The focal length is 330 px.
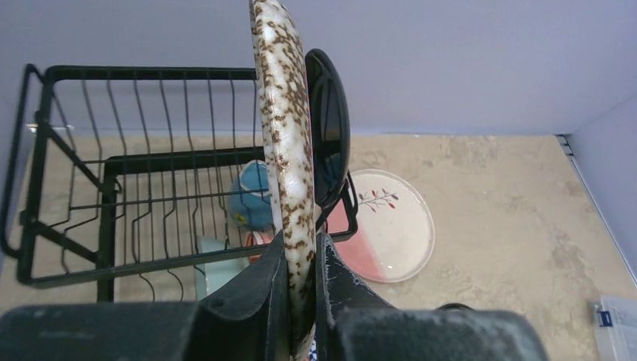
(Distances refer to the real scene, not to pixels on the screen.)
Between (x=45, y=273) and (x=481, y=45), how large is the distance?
2.394ft

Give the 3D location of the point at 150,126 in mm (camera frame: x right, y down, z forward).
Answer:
(-293, -94, 573)

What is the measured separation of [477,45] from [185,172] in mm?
517

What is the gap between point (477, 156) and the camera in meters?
0.724

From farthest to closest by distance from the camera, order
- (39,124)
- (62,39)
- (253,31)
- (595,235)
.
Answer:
(595,235)
(62,39)
(39,124)
(253,31)

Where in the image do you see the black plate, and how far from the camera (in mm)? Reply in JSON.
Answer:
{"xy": [330, 128], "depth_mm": 293}

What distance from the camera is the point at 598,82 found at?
65.8 centimetres

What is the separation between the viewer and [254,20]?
121 millimetres

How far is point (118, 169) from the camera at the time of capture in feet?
1.608

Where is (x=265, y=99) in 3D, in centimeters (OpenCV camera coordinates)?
(-1.8, -2.8, 11.3)

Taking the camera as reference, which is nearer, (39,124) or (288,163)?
(288,163)

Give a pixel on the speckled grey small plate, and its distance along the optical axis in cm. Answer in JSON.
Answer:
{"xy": [284, 135], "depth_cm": 10.8}

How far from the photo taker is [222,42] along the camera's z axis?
0.456 m

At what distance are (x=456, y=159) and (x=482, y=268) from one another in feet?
0.766

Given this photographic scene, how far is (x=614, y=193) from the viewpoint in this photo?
2.490ft

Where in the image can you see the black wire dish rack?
[111,161]

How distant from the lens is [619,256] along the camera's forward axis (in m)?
0.694

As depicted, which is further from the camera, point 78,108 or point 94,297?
point 78,108

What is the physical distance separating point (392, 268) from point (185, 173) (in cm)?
37.9

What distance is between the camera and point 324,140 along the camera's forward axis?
0.302 m
